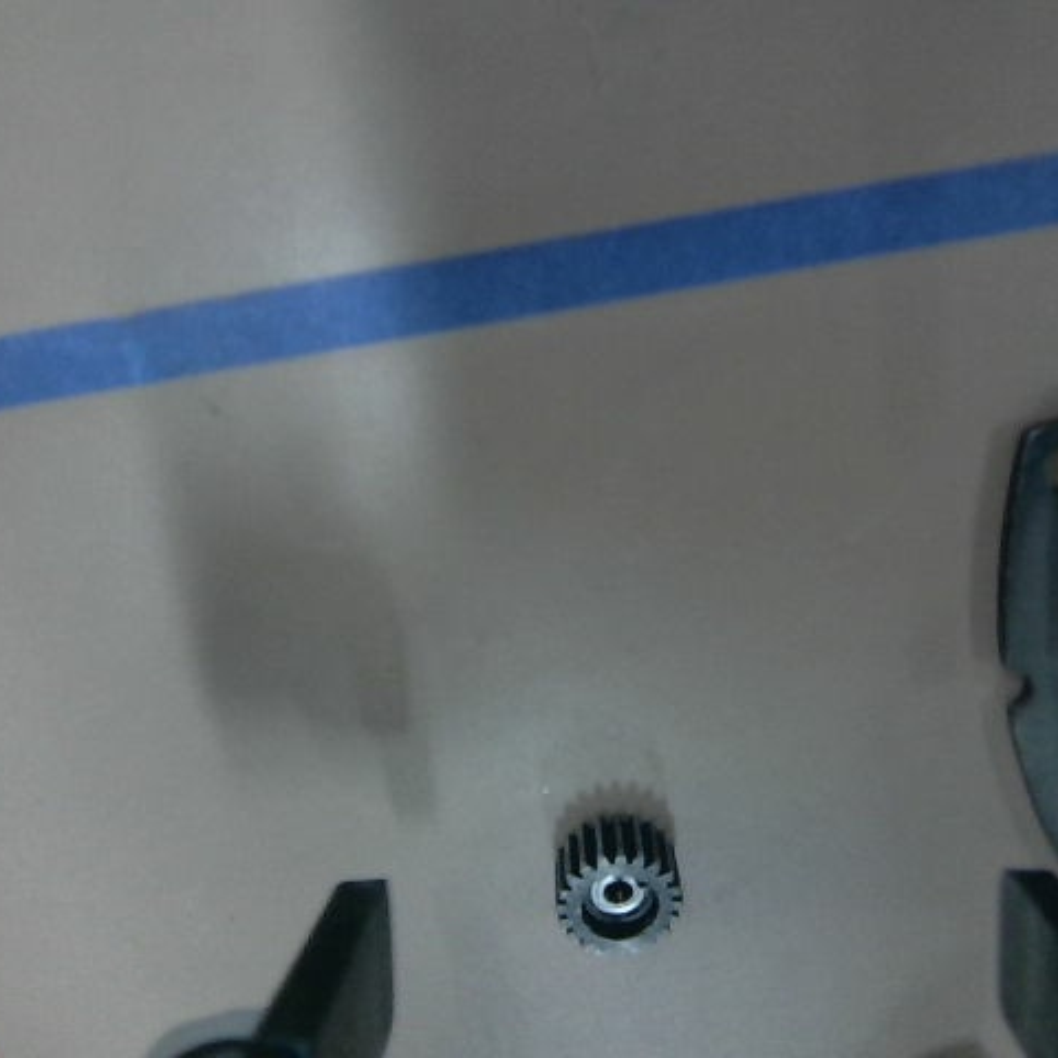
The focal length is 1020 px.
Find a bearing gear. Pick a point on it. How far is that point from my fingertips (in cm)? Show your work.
Where the fingertips would meet: at (689, 899), depth ≈ 16.0 cm
Bearing gear: at (616, 865), depth ≈ 17.1 cm
Ahead = object depth - fingertip depth = 17.1 - 16.0 = 1.1 cm
Right of the fingertips ≈ -1.1 cm
Down from the fingertips ≈ -0.2 cm
Total distance = sqrt(ahead^2 + right^2 + down^2) = sqrt(1.1^2 + (-1.1)^2 + (-0.2)^2) = 1.6 cm
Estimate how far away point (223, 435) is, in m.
0.15
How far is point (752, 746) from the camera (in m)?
0.18
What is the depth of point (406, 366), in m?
0.15
